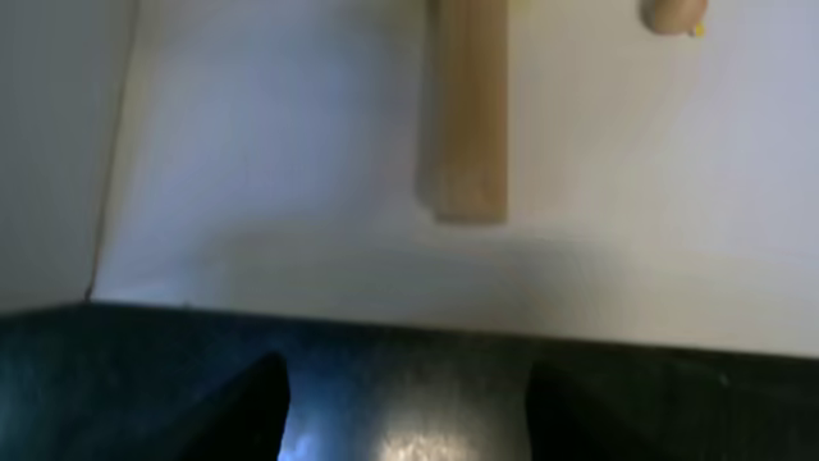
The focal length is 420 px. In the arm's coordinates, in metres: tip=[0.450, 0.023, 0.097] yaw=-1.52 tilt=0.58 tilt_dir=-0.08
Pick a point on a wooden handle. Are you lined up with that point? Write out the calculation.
Wooden handle: pixel (474, 24)
Spot straight below the gripper: (391, 320)
Gap right in the picture ≈ 0.011 m
Gap up in the picture ≈ 0.076 m
Picture right, in the arm's axes = (cos(yaw), sin(yaw)) = (cos(-1.52), sin(-1.52)) = (0.051, -0.999)
Picture up, in the arm's axes = (-sin(yaw), cos(yaw)) = (0.999, 0.051)
Move = gap right × picture right + gap up × picture up = 0.011 × (0.051, -0.999) + 0.076 × (0.999, 0.051) = (0.076, -0.007) m
Target = tip + move = (0.450, 0.023) + (0.076, -0.007) = (0.526, 0.016) m
Distance to move = √(0.076² + (-0.007)²) = 0.076 m
Lined up (within 0.02 m)? 0.076 ≥ 0.02, so no
